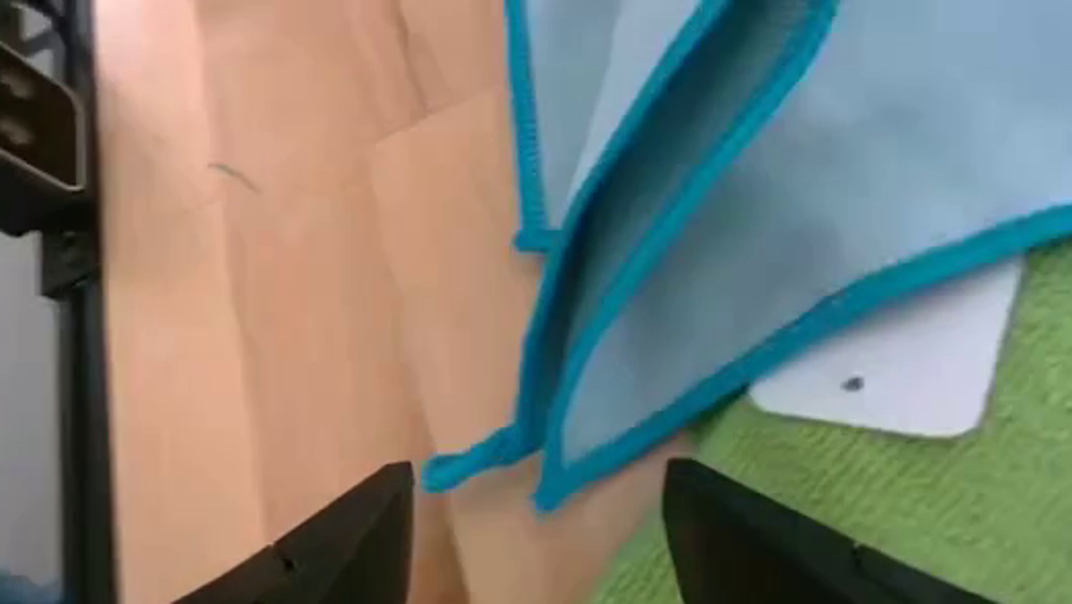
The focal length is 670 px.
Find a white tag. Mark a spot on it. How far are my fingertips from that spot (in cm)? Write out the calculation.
Where the fingertips would meet: at (538, 486), depth ≈ 10.9 cm
White tag: at (896, 376), depth ≈ 11.7 cm
Ahead = object depth − fingertip depth = 11.7 − 10.9 = 0.8 cm
Right of the fingertips ≈ 6.4 cm
Down from the fingertips ≈ -1.8 cm
Total distance = √(ahead² + right² + down²) = √(0.8² + 6.4² + (-1.8)²) = 6.7 cm
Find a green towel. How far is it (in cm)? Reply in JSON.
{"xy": [992, 506], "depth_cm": 10.8}
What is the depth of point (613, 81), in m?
0.159
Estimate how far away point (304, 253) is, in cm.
18.5
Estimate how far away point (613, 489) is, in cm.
14.0
